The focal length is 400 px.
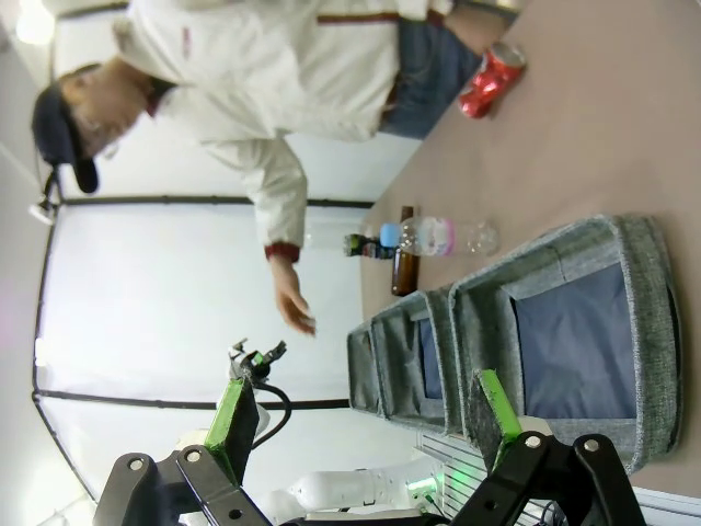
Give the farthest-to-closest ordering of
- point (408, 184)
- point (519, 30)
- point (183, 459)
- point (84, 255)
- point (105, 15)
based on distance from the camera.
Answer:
point (84, 255)
point (105, 15)
point (408, 184)
point (519, 30)
point (183, 459)

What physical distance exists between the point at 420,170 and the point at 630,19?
58.2cm

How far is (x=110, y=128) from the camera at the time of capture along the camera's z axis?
2.132 feet

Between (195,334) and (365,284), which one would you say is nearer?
(365,284)

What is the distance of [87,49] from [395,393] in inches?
74.80

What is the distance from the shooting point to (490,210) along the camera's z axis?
0.57 meters

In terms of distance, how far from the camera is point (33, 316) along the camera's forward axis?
4.697 feet

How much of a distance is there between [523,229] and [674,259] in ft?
0.79

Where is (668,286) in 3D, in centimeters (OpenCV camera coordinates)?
(26.4, 1.3, 25.6)

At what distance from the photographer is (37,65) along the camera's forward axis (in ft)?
4.53

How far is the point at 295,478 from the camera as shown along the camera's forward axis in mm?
1463

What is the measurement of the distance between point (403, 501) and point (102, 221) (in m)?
1.71

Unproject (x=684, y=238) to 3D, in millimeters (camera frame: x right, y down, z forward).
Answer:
(287, -28, 256)

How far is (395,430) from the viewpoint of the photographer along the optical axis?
1.54 meters

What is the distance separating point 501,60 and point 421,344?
21.95 inches

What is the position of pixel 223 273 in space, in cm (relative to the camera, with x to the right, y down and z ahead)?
(-53.8, 1.0, 162.1)

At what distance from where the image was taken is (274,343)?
1.56 m

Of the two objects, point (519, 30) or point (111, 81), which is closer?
point (519, 30)

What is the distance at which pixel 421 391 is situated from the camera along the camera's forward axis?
783mm

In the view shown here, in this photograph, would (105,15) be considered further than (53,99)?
Yes

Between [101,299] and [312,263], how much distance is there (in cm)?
96.5

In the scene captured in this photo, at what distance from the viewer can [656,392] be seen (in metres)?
0.23

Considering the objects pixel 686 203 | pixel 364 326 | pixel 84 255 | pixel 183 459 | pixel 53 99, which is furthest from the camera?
pixel 84 255
